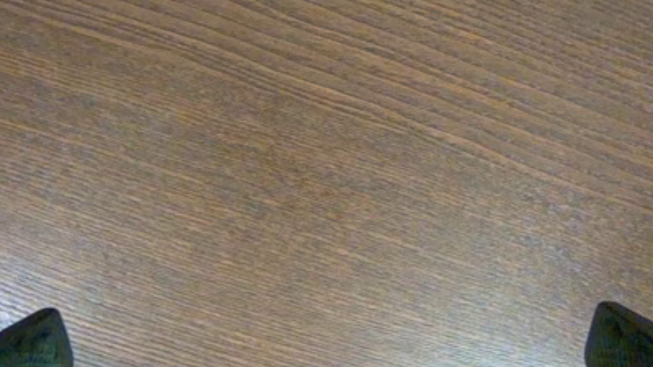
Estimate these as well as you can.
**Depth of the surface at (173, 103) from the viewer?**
21.7cm

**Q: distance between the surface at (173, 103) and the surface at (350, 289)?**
10.7cm

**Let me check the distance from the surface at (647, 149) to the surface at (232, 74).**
17.8cm

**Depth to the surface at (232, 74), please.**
21.6cm

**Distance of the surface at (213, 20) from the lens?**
21.3cm

